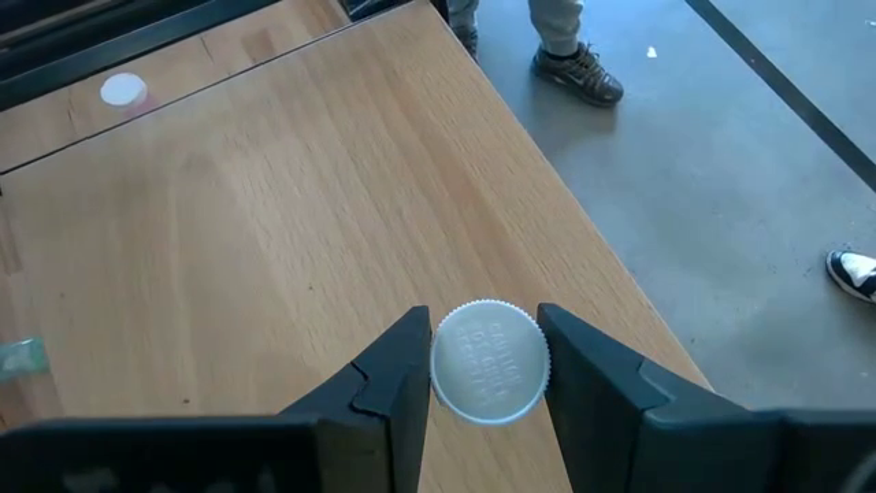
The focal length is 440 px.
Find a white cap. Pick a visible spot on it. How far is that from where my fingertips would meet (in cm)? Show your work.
Where the fingertips would meet: at (490, 322), depth ~ 10.9 cm
White cap: at (490, 356), depth ~ 9.4 cm
Forward = object depth - fingertip depth = 9.4 - 10.9 = -1.5 cm
Right of the fingertips ~ -0.1 cm
Down from the fingertips ~ 0.5 cm
Distance = sqrt(forward**2 + right**2 + down**2) = sqrt((-1.5)**2 + (-0.1)**2 + 0.5**2) = 1.6 cm
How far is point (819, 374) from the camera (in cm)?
112.1
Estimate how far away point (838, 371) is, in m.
1.124
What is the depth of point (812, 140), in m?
1.343
